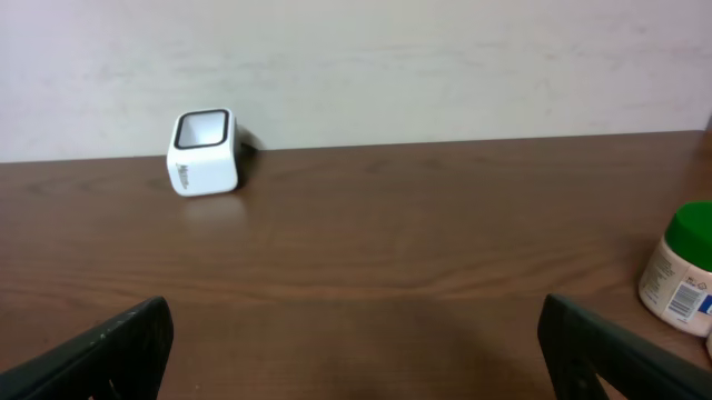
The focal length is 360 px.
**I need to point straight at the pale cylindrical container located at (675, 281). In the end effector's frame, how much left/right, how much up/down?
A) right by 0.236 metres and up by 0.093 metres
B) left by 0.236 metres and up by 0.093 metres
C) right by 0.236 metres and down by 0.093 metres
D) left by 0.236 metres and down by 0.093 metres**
C) right by 0.236 metres and down by 0.093 metres

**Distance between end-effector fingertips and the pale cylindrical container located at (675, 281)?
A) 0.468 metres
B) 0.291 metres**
B) 0.291 metres

